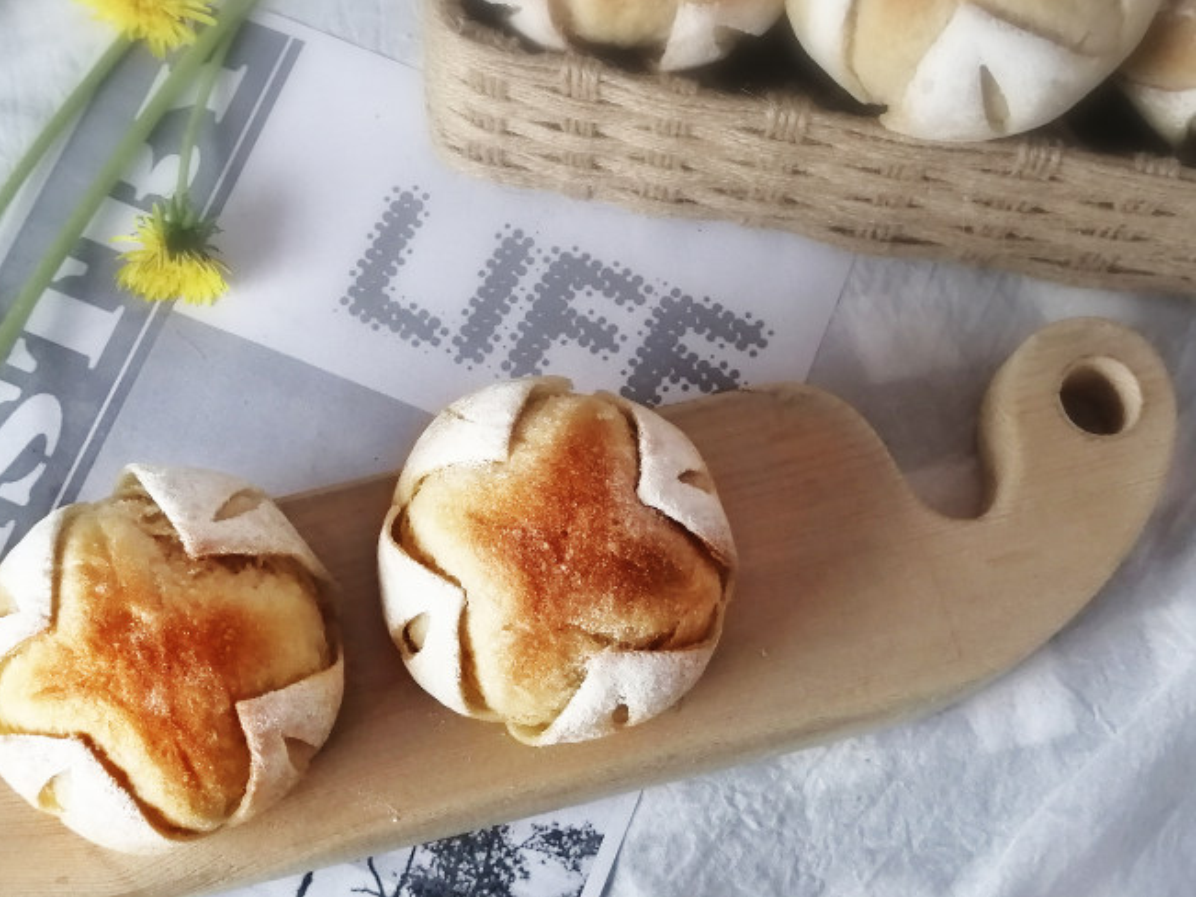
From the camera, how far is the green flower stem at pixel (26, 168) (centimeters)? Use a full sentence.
From the viewpoint of this photo, the green flower stem at pixel (26, 168) is 48.9 centimetres away.

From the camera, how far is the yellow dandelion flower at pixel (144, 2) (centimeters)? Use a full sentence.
From the viewpoint of this photo, the yellow dandelion flower at pixel (144, 2) is 48.0 centimetres away.

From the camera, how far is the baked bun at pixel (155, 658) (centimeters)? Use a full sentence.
From the viewpoint of this photo, the baked bun at pixel (155, 658) is 40.7 centimetres away.

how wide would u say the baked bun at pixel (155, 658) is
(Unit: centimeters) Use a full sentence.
The real-world width of the baked bun at pixel (155, 658) is close to 7.8 centimetres.

